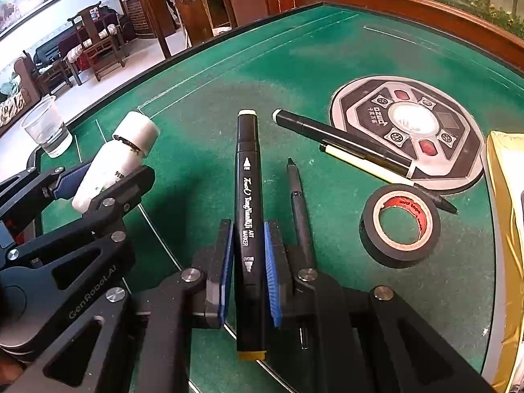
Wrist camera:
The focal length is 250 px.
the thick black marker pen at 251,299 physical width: 1.4cm
